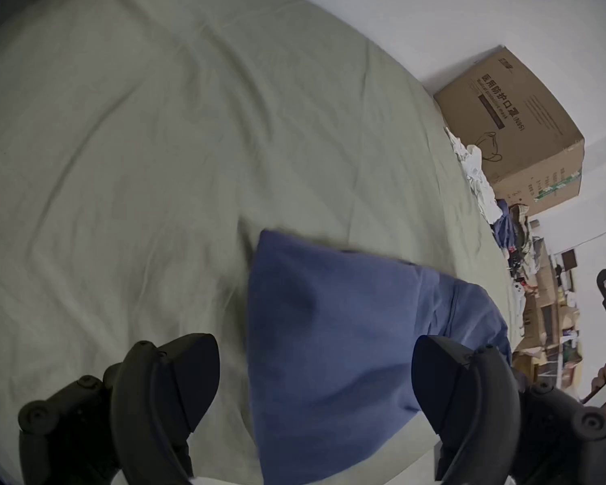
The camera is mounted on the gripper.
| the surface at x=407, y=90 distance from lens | 577 millimetres |
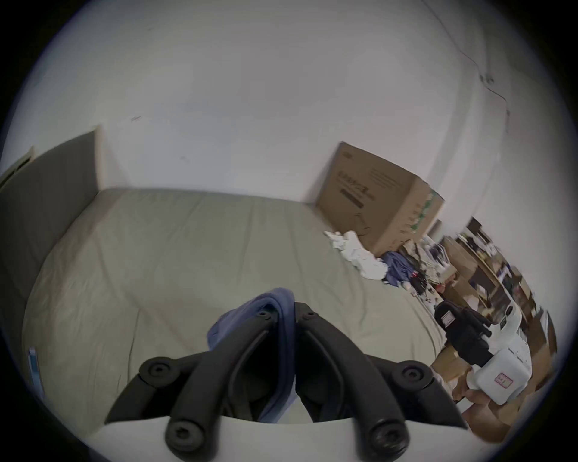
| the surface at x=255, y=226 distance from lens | 769 millimetres |
